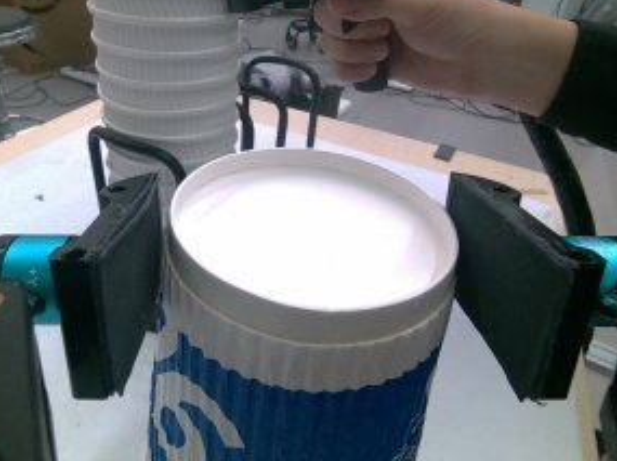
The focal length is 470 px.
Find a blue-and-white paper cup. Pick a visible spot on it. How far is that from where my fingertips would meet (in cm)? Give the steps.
Where the fingertips would meet: pixel (305, 227), depth ≈ 11.2 cm
Blue-and-white paper cup: pixel (310, 254), depth ≈ 8.8 cm
Forward = object depth − fingertip depth = 8.8 − 11.2 = -2.4 cm
Right of the fingertips ≈ -0.1 cm
Down from the fingertips ≈ 0.4 cm
Distance = √(forward² + right² + down²) = √((-2.4)² + (-0.1)² + 0.4²) = 2.4 cm
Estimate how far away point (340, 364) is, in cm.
7.4
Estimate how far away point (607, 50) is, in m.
0.267
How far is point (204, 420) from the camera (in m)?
0.085
